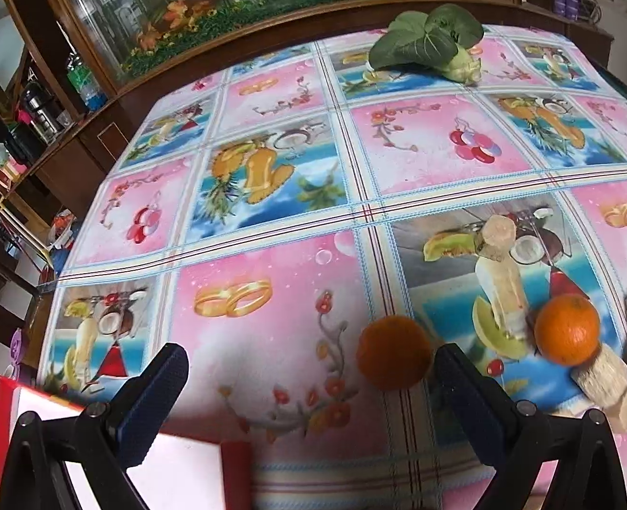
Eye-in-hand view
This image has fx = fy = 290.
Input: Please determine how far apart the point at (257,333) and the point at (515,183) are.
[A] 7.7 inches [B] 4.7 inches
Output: A
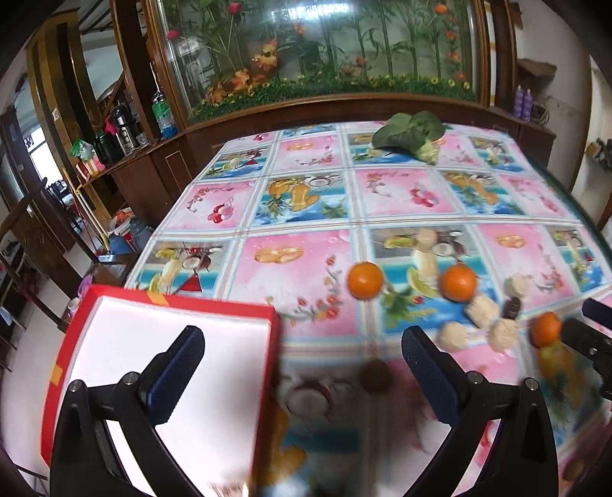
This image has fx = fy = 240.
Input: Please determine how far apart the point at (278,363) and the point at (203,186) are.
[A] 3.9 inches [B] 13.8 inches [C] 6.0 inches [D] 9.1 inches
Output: B
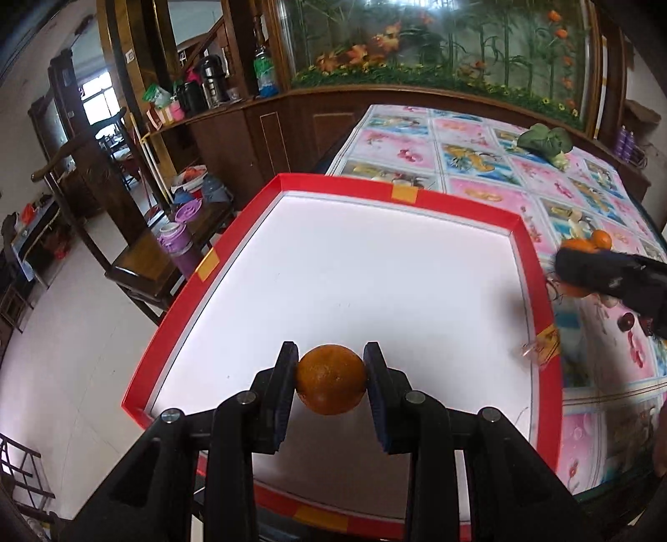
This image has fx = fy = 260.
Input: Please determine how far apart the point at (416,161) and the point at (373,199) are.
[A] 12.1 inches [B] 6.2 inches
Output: B
